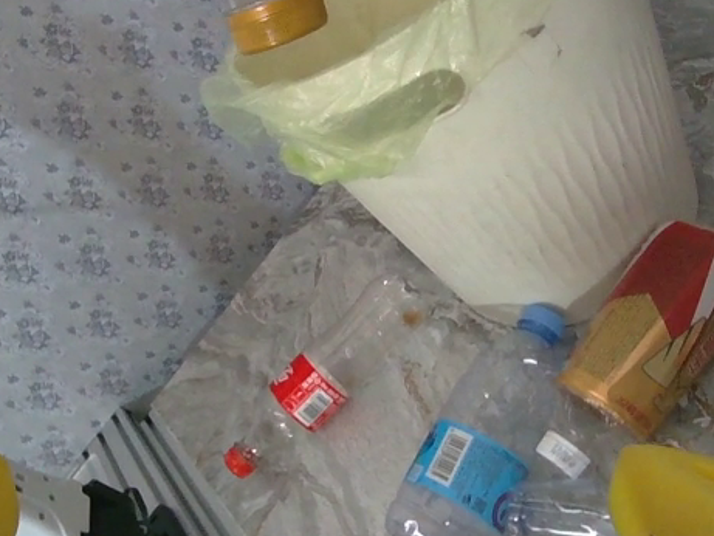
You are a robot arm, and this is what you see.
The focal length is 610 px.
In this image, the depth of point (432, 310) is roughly 59 cm.
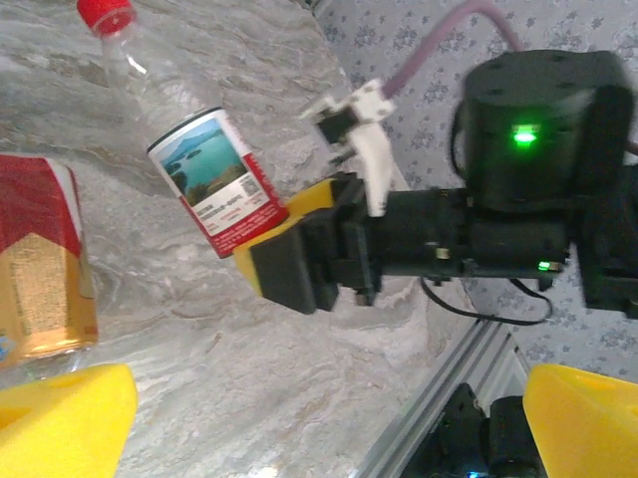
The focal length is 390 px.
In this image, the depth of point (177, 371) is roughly 34 cm.
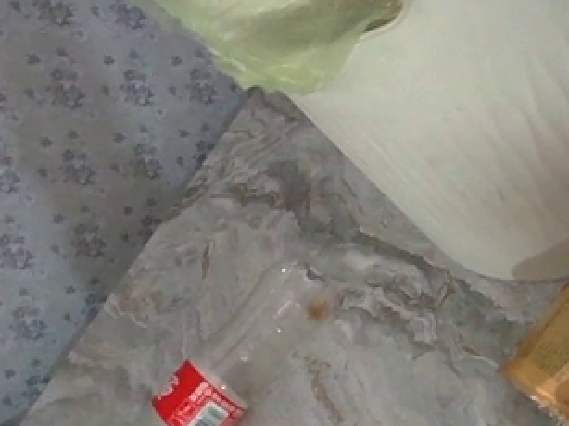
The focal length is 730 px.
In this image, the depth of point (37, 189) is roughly 78 cm.
